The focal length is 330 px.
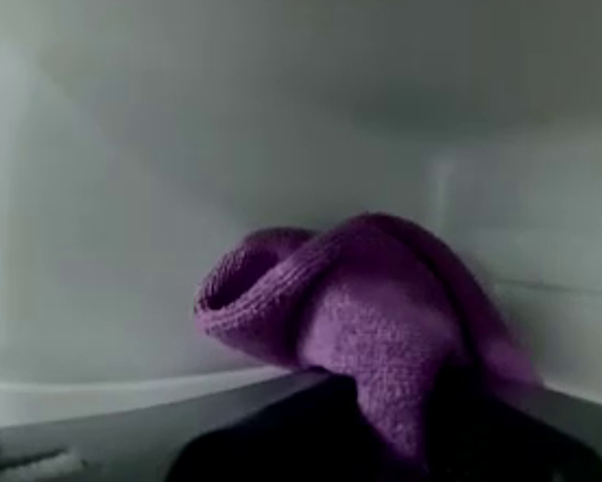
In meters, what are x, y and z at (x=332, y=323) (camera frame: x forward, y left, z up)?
(0.093, -0.008, -0.024)

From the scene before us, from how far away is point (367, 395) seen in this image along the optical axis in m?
0.086

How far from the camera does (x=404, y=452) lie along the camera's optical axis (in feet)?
0.279

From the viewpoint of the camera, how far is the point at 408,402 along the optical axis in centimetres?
8.1

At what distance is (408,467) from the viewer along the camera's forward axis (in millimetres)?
86

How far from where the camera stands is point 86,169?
4.58 inches

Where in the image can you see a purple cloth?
[367, 334]

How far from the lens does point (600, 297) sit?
87 millimetres

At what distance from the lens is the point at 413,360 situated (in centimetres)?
8.1

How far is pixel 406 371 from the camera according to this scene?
8.1cm

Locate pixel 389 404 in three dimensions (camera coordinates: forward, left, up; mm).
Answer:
(83, -22, -45)
